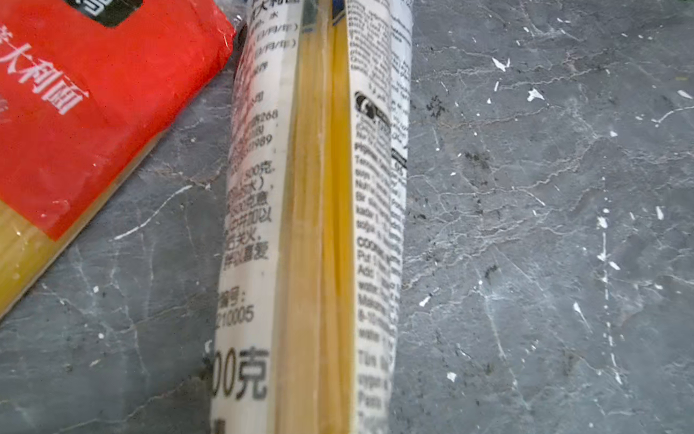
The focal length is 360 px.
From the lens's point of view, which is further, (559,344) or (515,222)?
(515,222)

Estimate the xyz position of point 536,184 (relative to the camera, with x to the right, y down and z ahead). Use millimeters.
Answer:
(87, -14, 186)

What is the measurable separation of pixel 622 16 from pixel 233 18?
0.26 metres

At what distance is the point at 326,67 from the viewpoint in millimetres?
102

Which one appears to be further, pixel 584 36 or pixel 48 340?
pixel 584 36

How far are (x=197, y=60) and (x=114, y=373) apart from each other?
0.11 meters

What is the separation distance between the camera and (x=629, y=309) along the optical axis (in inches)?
6.66

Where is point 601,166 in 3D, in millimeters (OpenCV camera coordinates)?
(126, -23, 205)

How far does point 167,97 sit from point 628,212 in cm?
21.5

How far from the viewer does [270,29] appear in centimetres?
10.9

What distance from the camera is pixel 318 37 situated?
0.11 m

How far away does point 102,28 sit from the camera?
12.0 centimetres

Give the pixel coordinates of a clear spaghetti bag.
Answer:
(316,186)

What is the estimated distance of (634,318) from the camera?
0.17 metres

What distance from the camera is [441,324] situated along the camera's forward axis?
139mm

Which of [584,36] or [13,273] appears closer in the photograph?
[13,273]

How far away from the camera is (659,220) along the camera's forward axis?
0.20 meters

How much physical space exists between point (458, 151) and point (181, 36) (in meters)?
0.13
